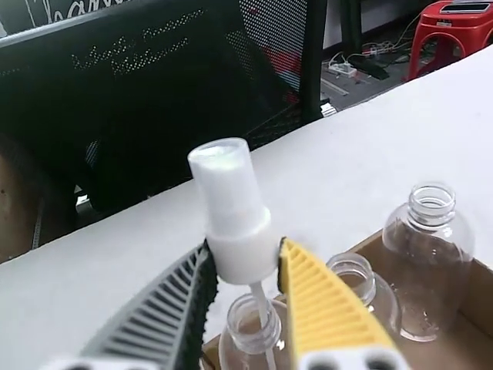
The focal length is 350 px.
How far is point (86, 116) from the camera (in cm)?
44.4
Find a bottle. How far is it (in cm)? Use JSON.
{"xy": [428, 239], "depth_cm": 16.2}
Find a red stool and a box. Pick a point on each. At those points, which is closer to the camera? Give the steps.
Red stool: pixel (467, 30), depth ≈ 120.1 cm
Box: pixel (464, 347), depth ≈ 20.6 cm
Depths: 20.6 < 120.1
Closer: box
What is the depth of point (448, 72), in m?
0.436
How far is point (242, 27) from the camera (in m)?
0.419
